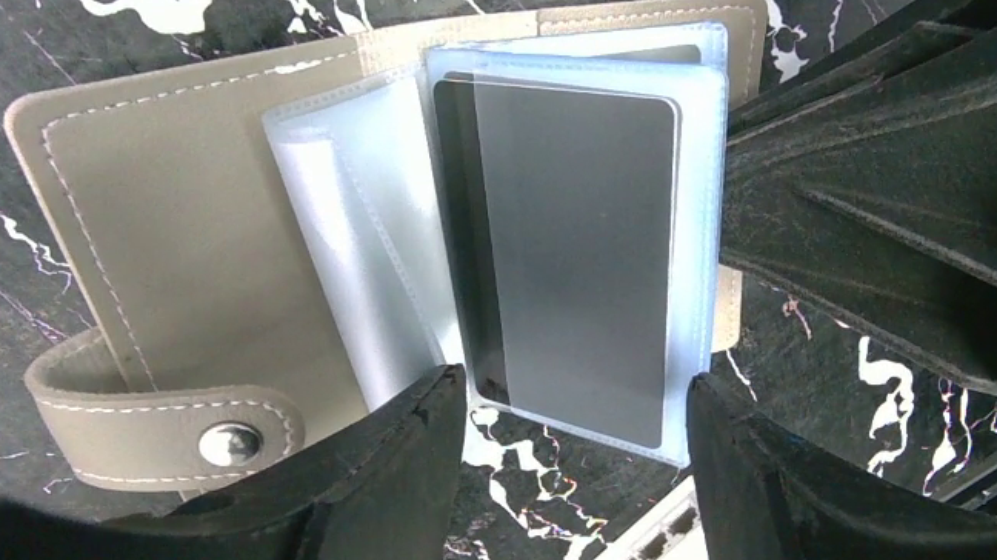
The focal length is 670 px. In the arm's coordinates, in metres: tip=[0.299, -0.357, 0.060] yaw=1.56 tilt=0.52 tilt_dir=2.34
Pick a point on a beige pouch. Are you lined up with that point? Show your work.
Beige pouch: pixel (213, 345)
Going straight down, the gripper lands at: (557, 361)
Gap right in the image ≈ -0.072 m
Gap up in the image ≈ 0.012 m
Image right, in the arm's axes = (cos(yaw), sin(yaw)) = (cos(1.56), sin(1.56)) = (0.011, 1.000)
Image up, in the arm's axes = (-sin(yaw), cos(yaw)) = (-1.000, 0.011)
Move = gap right × image right + gap up × image up = -0.072 × (0.011, 1.000) + 0.012 × (-1.000, 0.011) = (-0.013, -0.072) m
Goal = tip + move = (0.299, -0.357) + (-0.013, -0.072) = (0.286, -0.429) m
Length of the move = √((-0.013)² + (-0.072)²) = 0.073 m
Lined up (within 0.02 m)? 0.073 ≥ 0.02, so no
